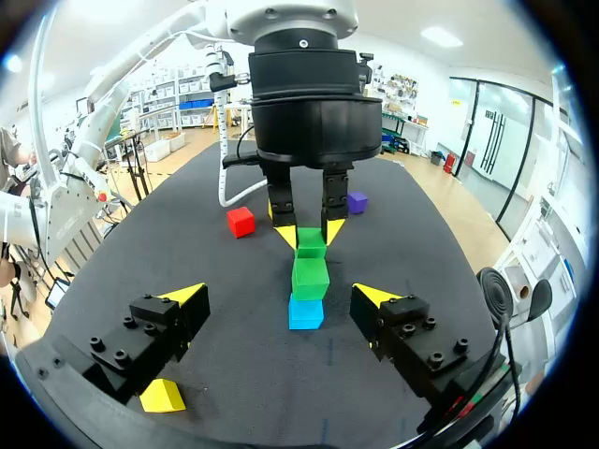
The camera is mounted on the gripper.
- far object pixel (202, 89) vs the placed green cube at (309, 277): Pixel (202, 89)
- depth of the blue cube at (306, 313): 16.9 centimetres
- pixel (297, 326) z distance from camera: 17.6 centimetres
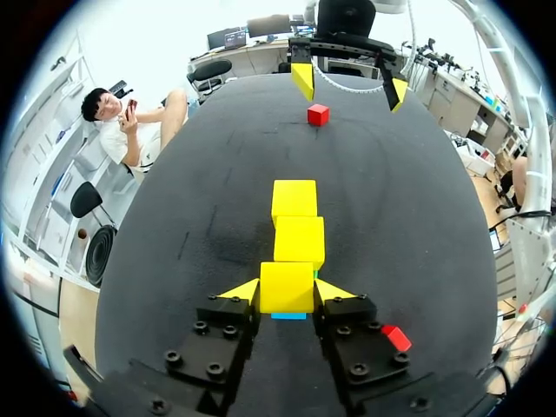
- far object pixel (308, 67) vs the yellow cube at (287, 280): Pixel (308, 67)
- depth of pixel (326, 340): 6.7 centimetres
- pixel (182, 171) z distance from camera: 28.9 centimetres
